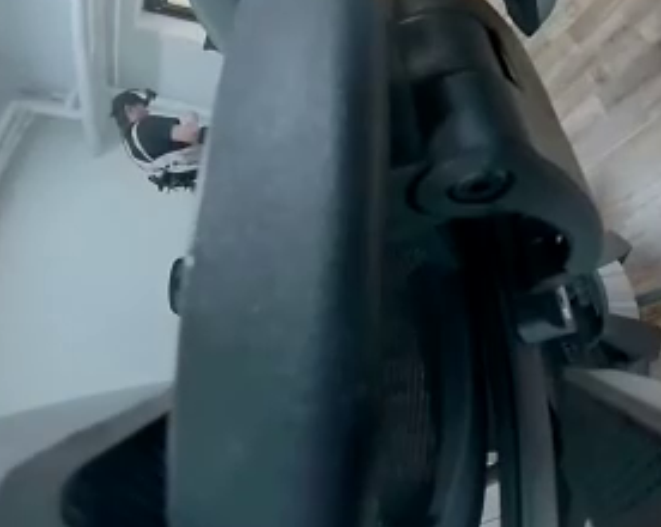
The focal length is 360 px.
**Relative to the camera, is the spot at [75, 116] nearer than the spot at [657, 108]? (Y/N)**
N.

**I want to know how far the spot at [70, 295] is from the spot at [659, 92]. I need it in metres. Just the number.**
3.54

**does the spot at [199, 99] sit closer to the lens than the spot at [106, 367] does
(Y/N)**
N.

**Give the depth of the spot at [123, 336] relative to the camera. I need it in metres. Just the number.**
2.63

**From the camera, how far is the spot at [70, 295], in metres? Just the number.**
2.57

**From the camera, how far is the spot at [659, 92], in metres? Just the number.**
0.69

